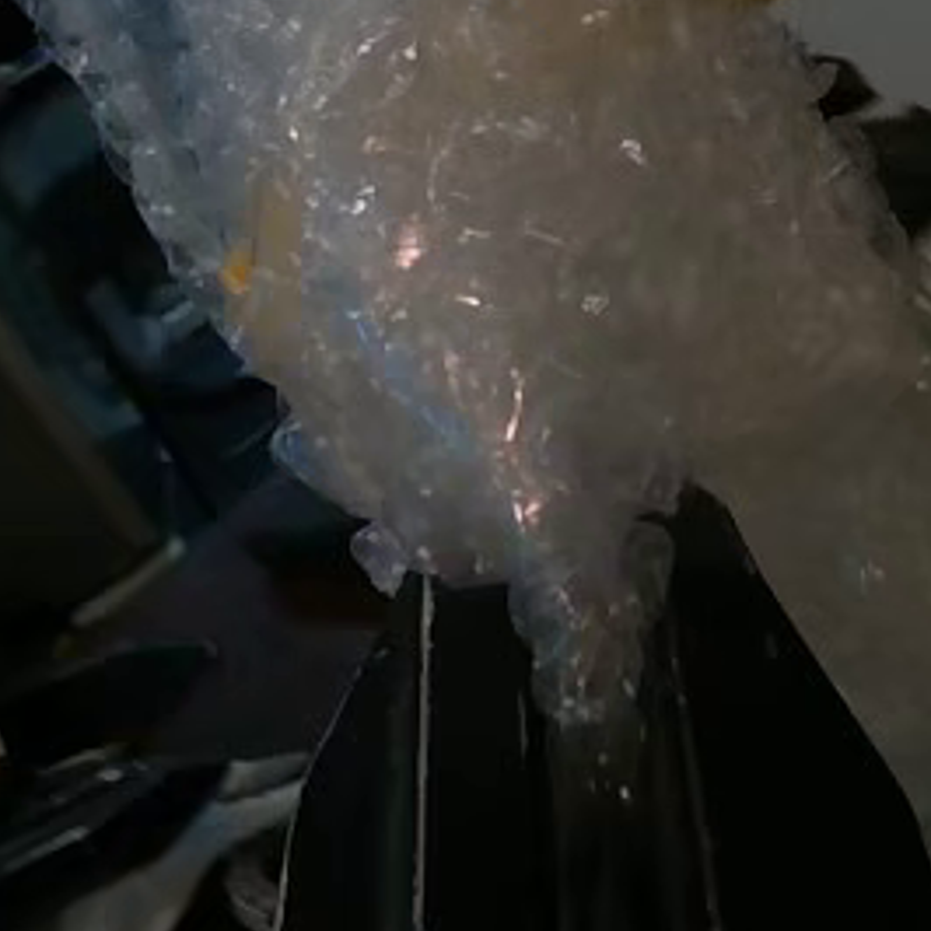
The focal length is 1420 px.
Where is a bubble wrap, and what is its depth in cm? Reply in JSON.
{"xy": [428, 61], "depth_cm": 10.2}
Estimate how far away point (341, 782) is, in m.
0.08
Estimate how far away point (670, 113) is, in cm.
10.5
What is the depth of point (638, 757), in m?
0.08
